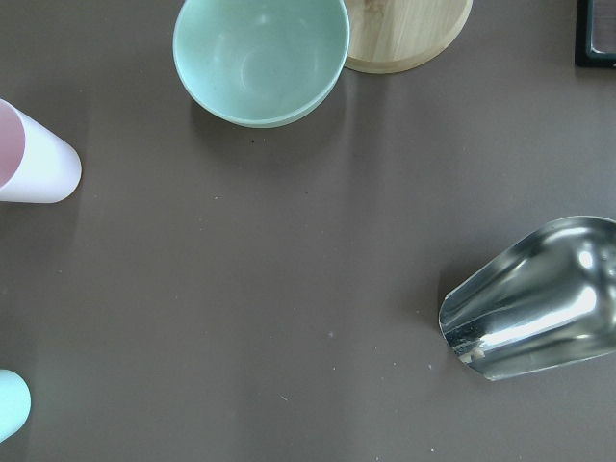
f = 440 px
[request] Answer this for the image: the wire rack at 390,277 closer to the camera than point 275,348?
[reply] I can't tell, because I don't see any wire rack.
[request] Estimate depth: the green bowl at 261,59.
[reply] 37.8 centimetres
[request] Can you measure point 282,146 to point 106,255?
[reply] 17.9 centimetres
